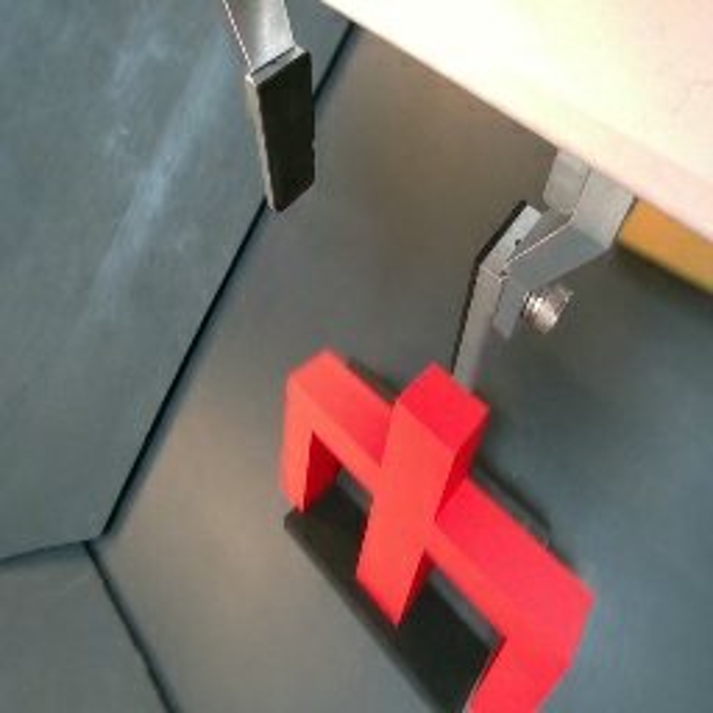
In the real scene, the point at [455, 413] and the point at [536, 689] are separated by 0.090 m, point to point.
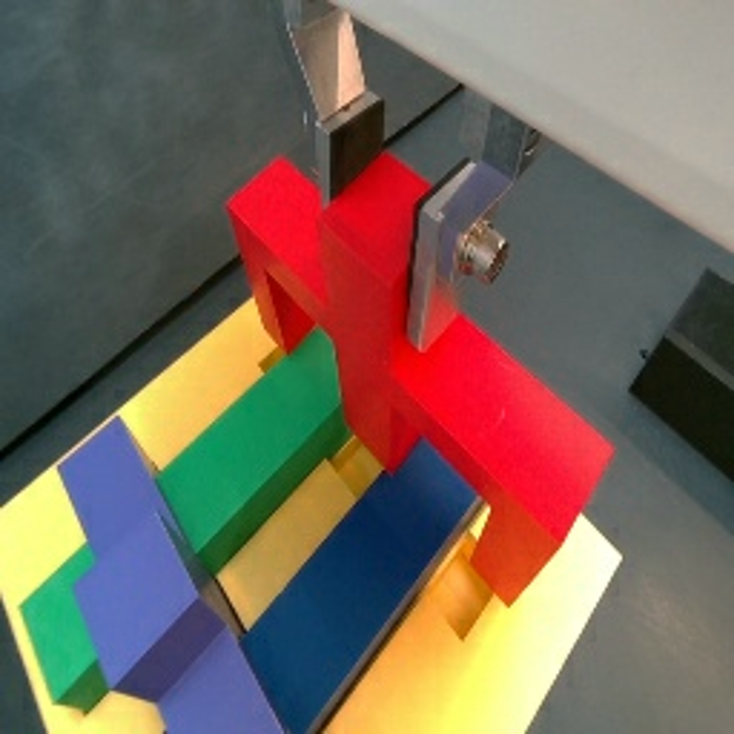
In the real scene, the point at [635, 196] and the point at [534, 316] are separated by 0.160 m, point to point.
